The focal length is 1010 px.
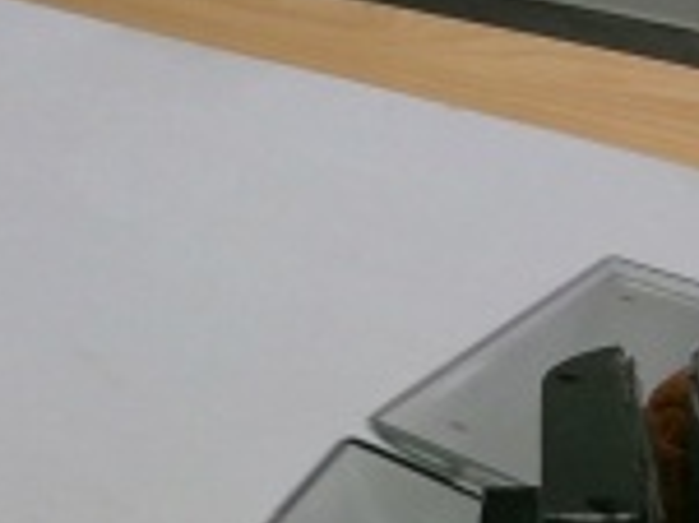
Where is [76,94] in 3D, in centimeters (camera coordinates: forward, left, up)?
(50.8, 12.0, 7.4)

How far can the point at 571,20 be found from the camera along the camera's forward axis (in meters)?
1.643

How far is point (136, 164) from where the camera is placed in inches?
17.65

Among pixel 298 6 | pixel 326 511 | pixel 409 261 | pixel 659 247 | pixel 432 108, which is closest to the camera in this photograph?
pixel 326 511

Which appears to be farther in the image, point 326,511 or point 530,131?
point 530,131

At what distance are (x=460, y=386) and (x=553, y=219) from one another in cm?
9.0

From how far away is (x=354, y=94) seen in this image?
0.456m

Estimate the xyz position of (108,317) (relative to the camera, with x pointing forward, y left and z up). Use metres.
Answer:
(0.371, 0.080, -0.020)

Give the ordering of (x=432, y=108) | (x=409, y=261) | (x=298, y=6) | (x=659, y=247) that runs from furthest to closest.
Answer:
(x=298, y=6)
(x=432, y=108)
(x=409, y=261)
(x=659, y=247)

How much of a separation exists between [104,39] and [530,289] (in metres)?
0.303

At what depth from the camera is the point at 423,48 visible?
1.703ft

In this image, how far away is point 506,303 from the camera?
1.076 feet

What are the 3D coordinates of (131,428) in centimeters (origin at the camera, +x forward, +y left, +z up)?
(32.6, 6.4, -5.2)

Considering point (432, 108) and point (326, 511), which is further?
point (432, 108)

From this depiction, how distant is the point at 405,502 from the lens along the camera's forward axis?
0.787 ft

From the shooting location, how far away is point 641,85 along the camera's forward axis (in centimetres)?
45.1

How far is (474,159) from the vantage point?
15.61 inches

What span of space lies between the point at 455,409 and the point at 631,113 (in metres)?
0.233

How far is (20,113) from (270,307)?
8.19 inches

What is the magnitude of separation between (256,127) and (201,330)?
0.411ft

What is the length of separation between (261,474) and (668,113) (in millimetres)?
245

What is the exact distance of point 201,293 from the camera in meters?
0.370
